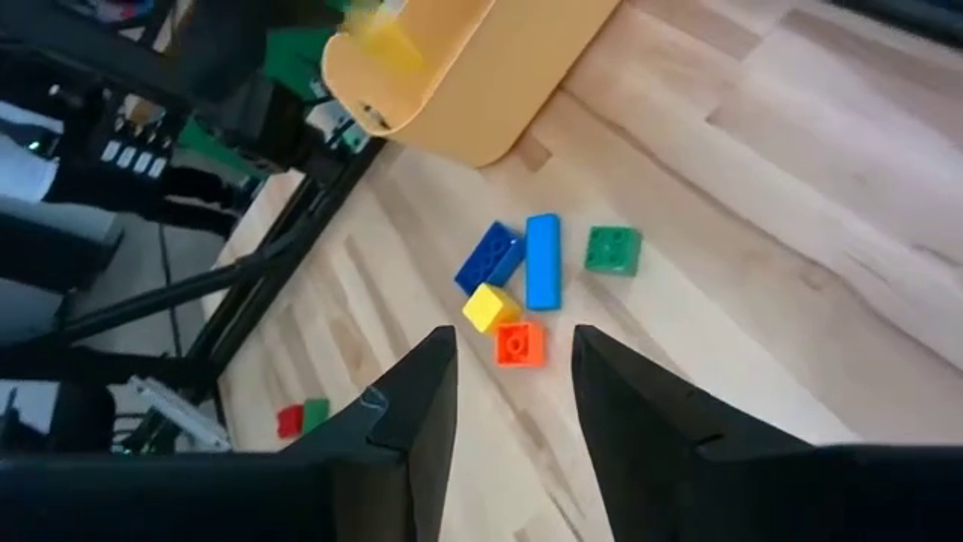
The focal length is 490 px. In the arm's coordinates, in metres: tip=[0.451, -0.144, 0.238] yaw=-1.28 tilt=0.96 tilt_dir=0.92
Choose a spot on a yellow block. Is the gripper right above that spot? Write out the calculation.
Yellow block: pixel (489, 309)
Where the gripper would land: (765, 412)
Error right in the image ≈ -0.171 m
Error up in the image ≈ 0.085 m
Image right, in the arm's axes = (cos(yaw), sin(yaw)) = (cos(-1.28), sin(-1.28)) = (0.287, -0.958)
Image up, in the arm's axes = (-sin(yaw), cos(yaw)) = (0.958, 0.287)
Move = error right × image right + error up × image up = -0.171 × (0.287, -0.958) + 0.085 × (0.958, 0.287) = (0.032, 0.188) m
New position = tip + move = (0.451, -0.144) + (0.032, 0.188) = (0.483, 0.044) m
Length of the move = √(0.032² + 0.188²) = 0.191 m
Lined up (within 0.02 m)? 0.191 ≥ 0.02, so no
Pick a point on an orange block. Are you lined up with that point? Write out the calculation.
Orange block: pixel (519, 339)
Where the gripper would land: (765, 412)
Error right in the image ≈ -0.150 m
Error up in the image ≈ 0.060 m
Image right, in the arm's axes = (cos(yaw), sin(yaw)) = (cos(-1.28), sin(-1.28)) = (0.287, -0.958)
Image up, in the arm's axes = (-sin(yaw), cos(yaw)) = (0.958, 0.287)
Move = error right × image right + error up × image up = -0.150 × (0.287, -0.958) + 0.060 × (0.958, 0.287) = (0.014, 0.161) m
New position = tip + move = (0.451, -0.144) + (0.014, 0.161) = (0.465, 0.017) m
Length of the move = √(0.014² + 0.161²) = 0.162 m
Lined up (within 0.02 m)? 0.162 ≥ 0.02, so no
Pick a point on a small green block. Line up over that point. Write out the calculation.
Small green block: pixel (613, 250)
Where the gripper would land: (765, 412)
Error right in the image ≈ -0.070 m
Error up in the image ≈ 0.112 m
Image right, in the arm's axes = (cos(yaw), sin(yaw)) = (cos(-1.28), sin(-1.28)) = (0.287, -0.958)
Image up, in the arm's axes = (-sin(yaw), cos(yaw)) = (0.958, 0.287)
Move = error right × image right + error up × image up = -0.070 × (0.287, -0.958) + 0.112 × (0.958, 0.287) = (0.087, 0.099) m
New position = tip + move = (0.451, -0.144) + (0.087, 0.099) = (0.538, -0.045) m
Length of the move = √(0.087² + 0.099²) = 0.132 m
Lined up already (within 0.02 m)? 0.132 ≥ 0.02, so no
